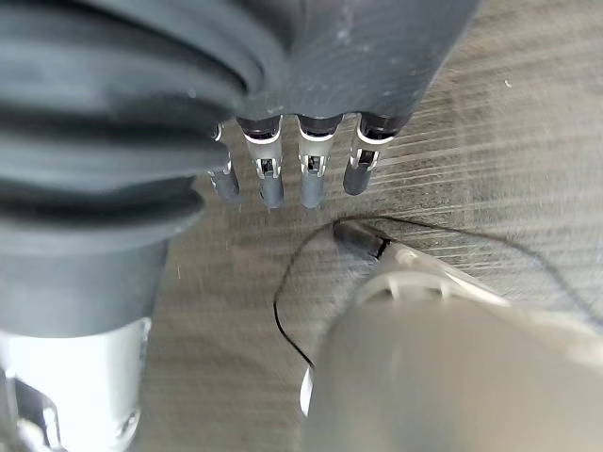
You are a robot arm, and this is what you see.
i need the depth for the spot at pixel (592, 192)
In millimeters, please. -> 530 mm
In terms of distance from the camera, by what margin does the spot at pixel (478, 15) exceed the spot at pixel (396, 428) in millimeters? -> 405 mm
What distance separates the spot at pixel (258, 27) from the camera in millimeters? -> 53 mm
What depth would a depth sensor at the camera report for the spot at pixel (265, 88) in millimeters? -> 77 mm
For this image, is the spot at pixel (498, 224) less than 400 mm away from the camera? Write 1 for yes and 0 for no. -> 0
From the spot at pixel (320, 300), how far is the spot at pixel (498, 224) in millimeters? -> 372 mm
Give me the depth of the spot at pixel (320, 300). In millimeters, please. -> 640 mm
